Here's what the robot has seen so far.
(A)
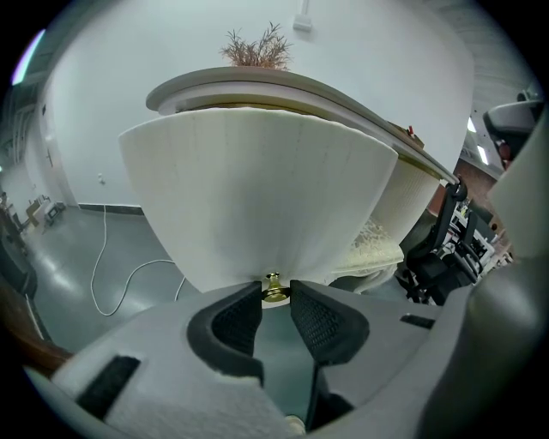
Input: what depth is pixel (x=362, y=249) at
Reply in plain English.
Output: The camera is 35.0cm from pixel (x=362, y=249).
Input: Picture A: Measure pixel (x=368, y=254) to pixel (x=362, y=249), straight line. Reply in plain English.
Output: Approximately 2.3cm.
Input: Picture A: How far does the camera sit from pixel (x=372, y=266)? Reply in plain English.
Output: 33.8cm, roughly.
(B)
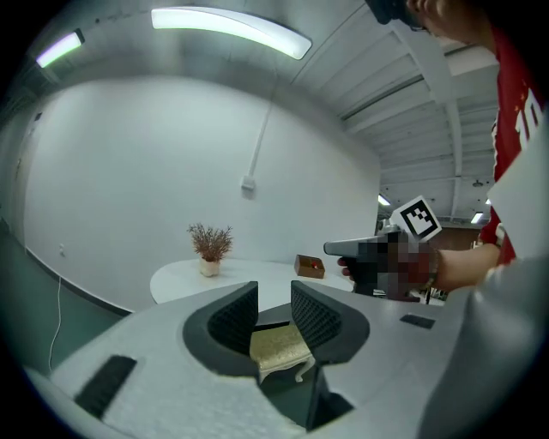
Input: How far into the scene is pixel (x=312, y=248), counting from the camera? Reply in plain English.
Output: Around 121.9cm.
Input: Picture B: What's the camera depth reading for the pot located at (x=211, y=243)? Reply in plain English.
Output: Maybe 56.9cm.
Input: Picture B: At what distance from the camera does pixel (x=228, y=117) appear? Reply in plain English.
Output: Roughly 86.7cm.
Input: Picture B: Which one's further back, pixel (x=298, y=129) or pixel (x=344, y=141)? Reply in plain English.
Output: The farther one is pixel (x=344, y=141).
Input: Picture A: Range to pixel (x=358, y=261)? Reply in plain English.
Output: About 32.7cm.
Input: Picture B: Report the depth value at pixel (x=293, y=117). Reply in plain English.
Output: Depth: 109.2cm.
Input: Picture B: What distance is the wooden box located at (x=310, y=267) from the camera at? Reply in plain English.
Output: Depth: 85.4cm.
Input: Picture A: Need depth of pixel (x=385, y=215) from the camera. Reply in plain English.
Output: Roughly 49.3cm from the viewpoint.
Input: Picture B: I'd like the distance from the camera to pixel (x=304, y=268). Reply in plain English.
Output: Looks like 85.3cm.
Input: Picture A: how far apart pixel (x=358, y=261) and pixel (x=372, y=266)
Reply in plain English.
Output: About 7.2cm, straight-line.
